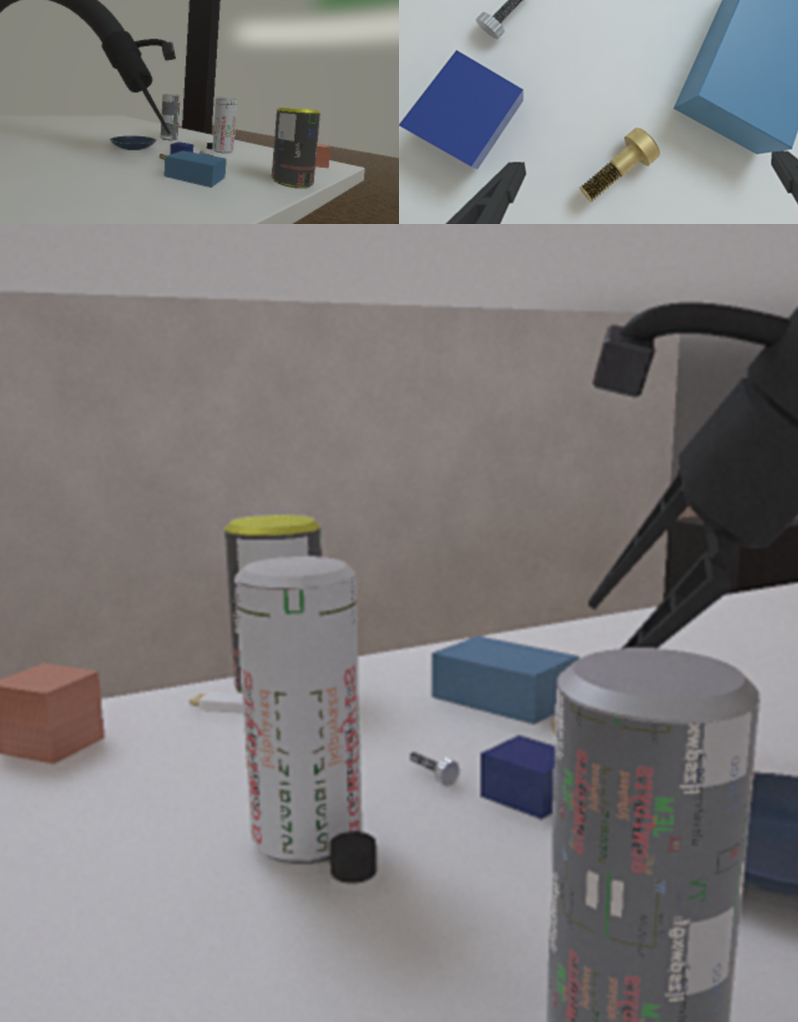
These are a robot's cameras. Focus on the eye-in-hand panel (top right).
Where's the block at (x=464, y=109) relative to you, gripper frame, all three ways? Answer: 3.1 inches to the left, then 0.3 inches up, then 1.1 inches forward.
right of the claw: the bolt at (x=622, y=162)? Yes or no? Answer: No.
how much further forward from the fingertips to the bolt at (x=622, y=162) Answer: 1.6 inches.
